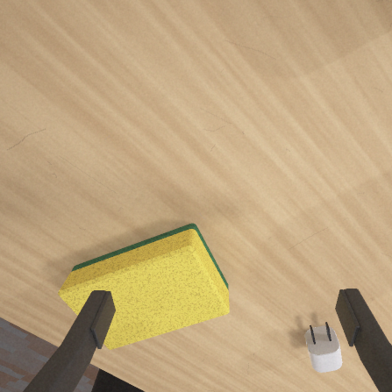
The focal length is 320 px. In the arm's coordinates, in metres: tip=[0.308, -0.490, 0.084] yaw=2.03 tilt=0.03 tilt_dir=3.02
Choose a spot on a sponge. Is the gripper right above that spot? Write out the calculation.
Sponge: at (153, 286)
Spot straight below the gripper: (223, 220)
Gap right in the image: about -0.046 m
Gap up in the image: about -0.032 m
Image right, in the arm's axes = (cos(yaw), sin(yaw)) = (cos(2.03), sin(2.03)) = (-0.443, 0.896)
Image up, in the arm's axes = (-sin(yaw), cos(yaw)) = (-0.896, -0.443)
Move = gap right * image right + gap up * image up = -0.046 * (-0.443, 0.896) + (-0.032) * (-0.896, -0.443) = (0.049, -0.027) m
Goal = tip + move = (0.308, -0.490) + (0.049, -0.027) = (0.357, -0.517) m
Distance to move = sqrt(0.049^2 + (-0.027)^2) = 0.056 m
Lined up (within 0.02 m)? 0.056 >= 0.02, so no
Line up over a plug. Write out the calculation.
Plug: at (324, 348)
Spot straight below the gripper: (223, 220)
Gap right in the image: about 0.080 m
Gap up in the image: about -0.107 m
Image right, in the arm's axes = (cos(yaw), sin(yaw)) = (cos(2.03), sin(2.03)) = (-0.443, 0.896)
Image up, in the arm's axes = (-sin(yaw), cos(yaw)) = (-0.896, -0.443)
Move = gap right * image right + gap up * image up = 0.080 * (-0.443, 0.896) + (-0.107) * (-0.896, -0.443) = (0.060, 0.119) m
Goal = tip + move = (0.308, -0.490) + (0.060, 0.119) = (0.368, -0.371) m
Distance to move = sqrt(0.060^2 + 0.119^2) = 0.133 m
Already lined up (within 0.02 m)? 0.133 >= 0.02, so no
